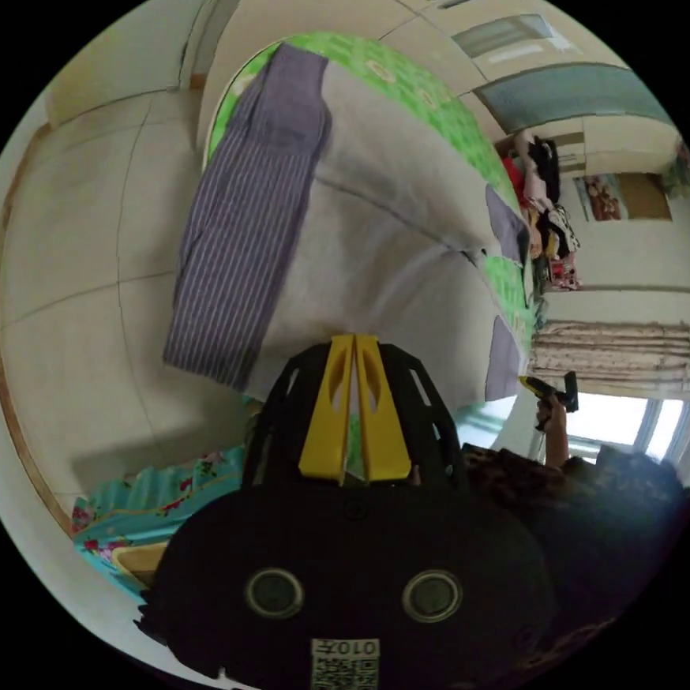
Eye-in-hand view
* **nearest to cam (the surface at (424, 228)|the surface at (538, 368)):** surface at (424, 228)
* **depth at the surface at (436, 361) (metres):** 0.28
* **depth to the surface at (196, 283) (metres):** 0.12
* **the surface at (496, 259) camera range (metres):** 0.42
